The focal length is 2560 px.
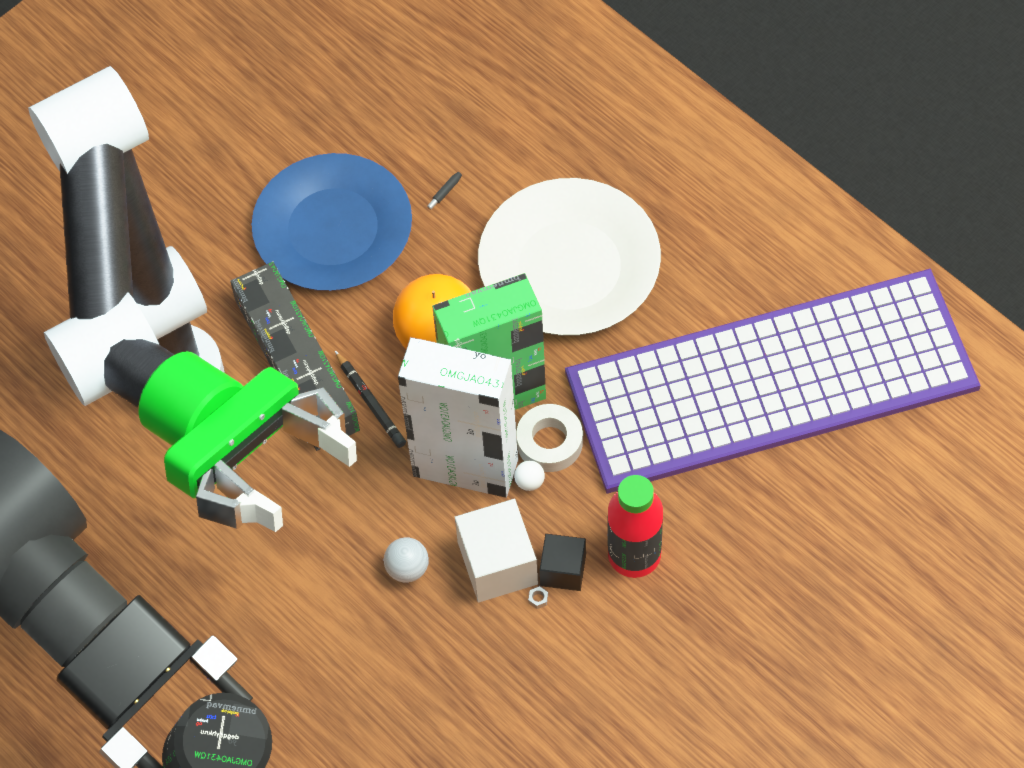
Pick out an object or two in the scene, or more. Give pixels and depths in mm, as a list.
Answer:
- plate [332, 221]: 2460 mm
- ball [529, 475]: 2302 mm

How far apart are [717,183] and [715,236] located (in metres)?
0.060

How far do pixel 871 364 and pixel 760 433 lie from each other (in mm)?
126

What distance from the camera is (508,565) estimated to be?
2229mm

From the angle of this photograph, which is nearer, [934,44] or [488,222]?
[488,222]

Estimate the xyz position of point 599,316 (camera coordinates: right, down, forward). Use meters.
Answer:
(0.082, -0.063, 2.390)

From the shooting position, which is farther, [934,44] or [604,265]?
[934,44]

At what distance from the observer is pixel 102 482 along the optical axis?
92.19 inches

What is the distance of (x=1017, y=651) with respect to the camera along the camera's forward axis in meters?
2.235

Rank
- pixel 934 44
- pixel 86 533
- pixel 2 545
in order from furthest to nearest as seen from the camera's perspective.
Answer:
pixel 934 44 → pixel 86 533 → pixel 2 545

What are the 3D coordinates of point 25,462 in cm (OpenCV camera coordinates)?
(-37.0, 6.0, 194.9)

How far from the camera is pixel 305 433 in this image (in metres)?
1.988

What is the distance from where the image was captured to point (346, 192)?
2475mm

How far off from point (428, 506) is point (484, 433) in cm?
13.5

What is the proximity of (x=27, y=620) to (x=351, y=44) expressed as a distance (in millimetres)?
827

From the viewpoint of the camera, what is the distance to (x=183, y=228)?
2.467 meters

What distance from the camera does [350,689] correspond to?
2.239m

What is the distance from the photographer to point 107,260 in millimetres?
2024
